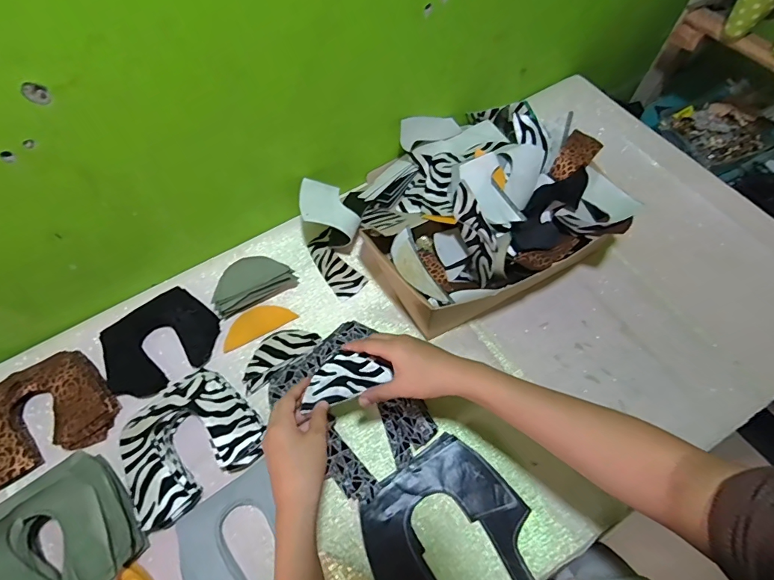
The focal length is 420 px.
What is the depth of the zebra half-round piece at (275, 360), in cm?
59.9
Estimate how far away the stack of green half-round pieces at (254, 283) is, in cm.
64.7
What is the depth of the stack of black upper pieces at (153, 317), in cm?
61.2
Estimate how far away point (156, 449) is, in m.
0.516
